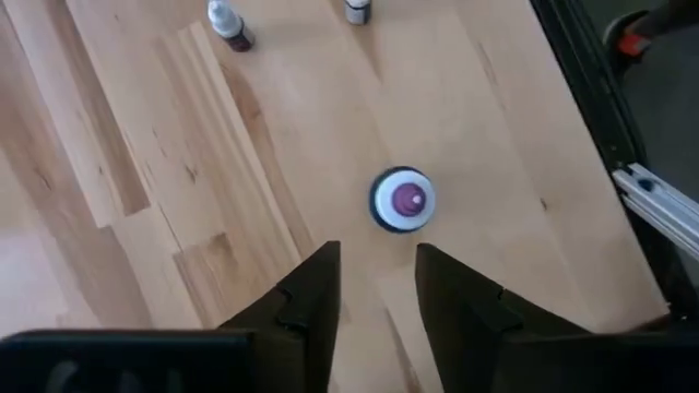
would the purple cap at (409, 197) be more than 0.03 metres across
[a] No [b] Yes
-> a
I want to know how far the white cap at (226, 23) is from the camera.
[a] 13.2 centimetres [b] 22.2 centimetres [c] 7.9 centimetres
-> b
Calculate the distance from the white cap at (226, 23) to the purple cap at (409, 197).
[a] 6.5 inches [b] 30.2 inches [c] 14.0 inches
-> a
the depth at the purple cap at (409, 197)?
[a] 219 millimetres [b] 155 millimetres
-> b
